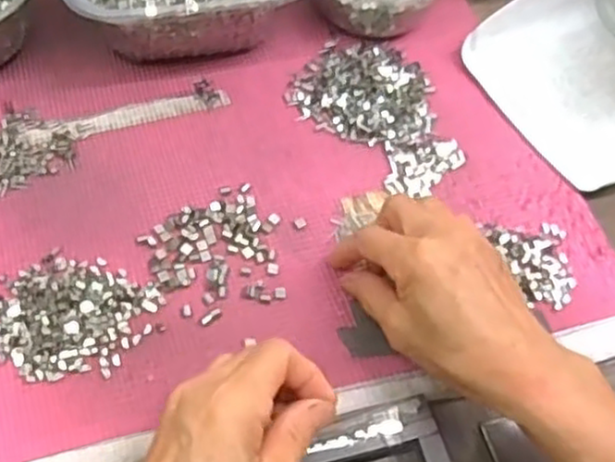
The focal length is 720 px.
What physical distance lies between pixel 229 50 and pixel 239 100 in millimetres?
38

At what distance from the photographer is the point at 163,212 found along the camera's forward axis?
450 mm

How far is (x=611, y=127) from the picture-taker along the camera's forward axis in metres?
0.532

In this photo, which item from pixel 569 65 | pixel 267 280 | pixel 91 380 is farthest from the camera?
pixel 569 65

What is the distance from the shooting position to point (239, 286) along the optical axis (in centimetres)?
43.3

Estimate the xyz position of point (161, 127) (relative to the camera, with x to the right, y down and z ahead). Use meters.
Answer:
(-0.101, -0.072, 0.485)

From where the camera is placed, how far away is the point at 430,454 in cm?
38.7

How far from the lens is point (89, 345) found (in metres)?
0.401

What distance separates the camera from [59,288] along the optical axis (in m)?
0.411

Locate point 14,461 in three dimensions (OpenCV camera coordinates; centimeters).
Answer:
(-15.4, 12.1, 37.0)

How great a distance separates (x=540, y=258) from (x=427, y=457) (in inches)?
5.94

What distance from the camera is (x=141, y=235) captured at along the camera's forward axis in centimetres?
44.0

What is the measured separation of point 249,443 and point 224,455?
0.014 m

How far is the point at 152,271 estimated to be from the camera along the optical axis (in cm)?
42.8

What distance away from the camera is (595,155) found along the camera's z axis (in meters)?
0.512

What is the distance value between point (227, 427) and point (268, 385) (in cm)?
3.0

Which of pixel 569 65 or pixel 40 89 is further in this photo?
pixel 569 65

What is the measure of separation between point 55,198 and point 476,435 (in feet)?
0.951

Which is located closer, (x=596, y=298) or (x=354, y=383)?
(x=354, y=383)

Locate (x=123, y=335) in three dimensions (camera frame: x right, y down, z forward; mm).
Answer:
(-106, 60, 409)

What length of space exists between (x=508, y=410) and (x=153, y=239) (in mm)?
221

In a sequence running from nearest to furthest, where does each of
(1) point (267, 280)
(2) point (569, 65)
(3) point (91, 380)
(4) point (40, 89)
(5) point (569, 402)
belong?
(5) point (569, 402)
(3) point (91, 380)
(1) point (267, 280)
(4) point (40, 89)
(2) point (569, 65)

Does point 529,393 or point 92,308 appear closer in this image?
point 529,393
